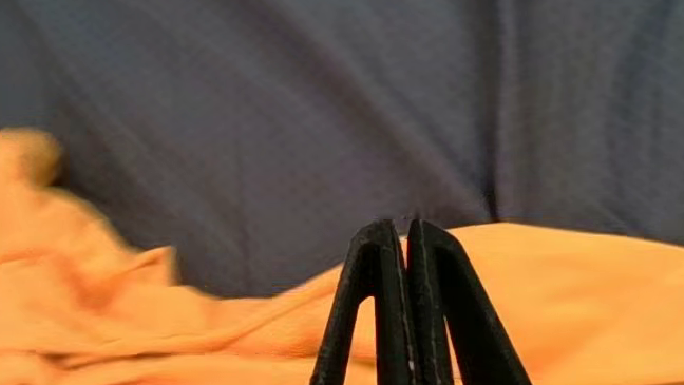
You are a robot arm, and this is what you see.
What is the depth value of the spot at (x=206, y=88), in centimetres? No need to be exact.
The depth is 39 cm.
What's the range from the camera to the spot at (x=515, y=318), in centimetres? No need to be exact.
It's roughly 29 cm from the lens.
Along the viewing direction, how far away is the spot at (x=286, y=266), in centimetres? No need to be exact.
It's roughly 36 cm from the lens.
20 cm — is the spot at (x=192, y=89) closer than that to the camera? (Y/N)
N.
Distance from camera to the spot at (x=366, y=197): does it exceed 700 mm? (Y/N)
N.
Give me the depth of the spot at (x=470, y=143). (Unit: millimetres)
The spot at (x=470, y=143) sits about 346 mm away.
